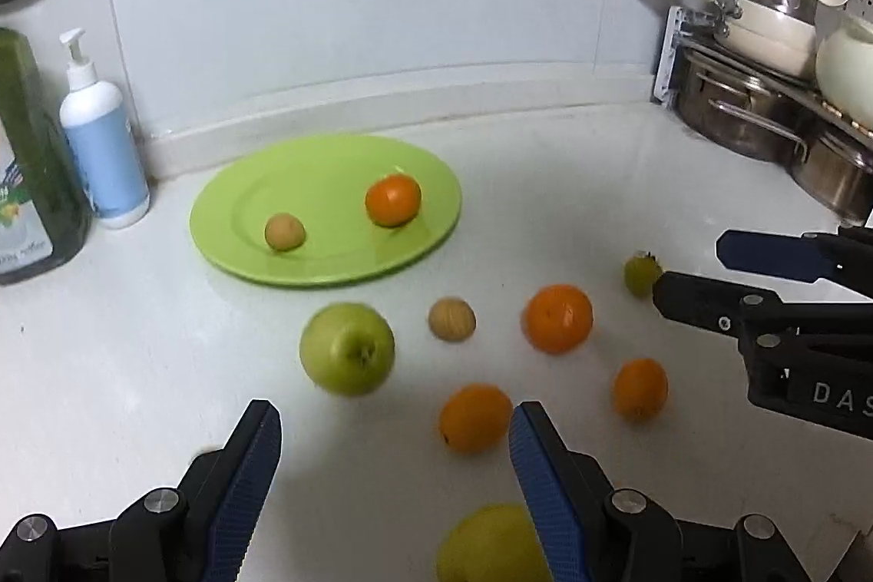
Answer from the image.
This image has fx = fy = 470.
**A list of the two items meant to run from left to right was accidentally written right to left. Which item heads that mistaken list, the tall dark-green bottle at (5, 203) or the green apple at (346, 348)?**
the green apple

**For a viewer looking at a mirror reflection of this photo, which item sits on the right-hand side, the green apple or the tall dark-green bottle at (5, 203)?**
the tall dark-green bottle

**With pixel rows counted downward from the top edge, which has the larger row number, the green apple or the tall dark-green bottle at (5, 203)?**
the green apple

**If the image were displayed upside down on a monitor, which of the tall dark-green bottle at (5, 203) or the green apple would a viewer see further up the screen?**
the green apple

